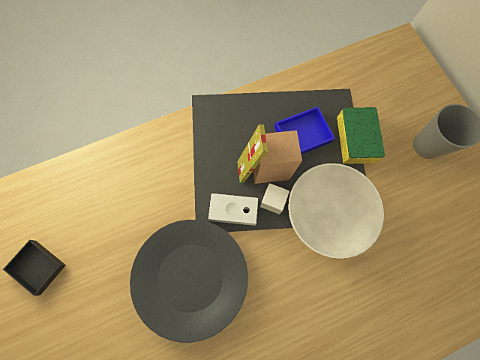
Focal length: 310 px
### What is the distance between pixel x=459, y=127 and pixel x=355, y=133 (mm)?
197

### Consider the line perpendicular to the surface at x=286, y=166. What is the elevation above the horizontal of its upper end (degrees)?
0

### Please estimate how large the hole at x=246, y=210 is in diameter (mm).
12

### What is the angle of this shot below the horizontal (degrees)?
74

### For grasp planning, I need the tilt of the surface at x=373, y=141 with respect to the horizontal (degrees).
0

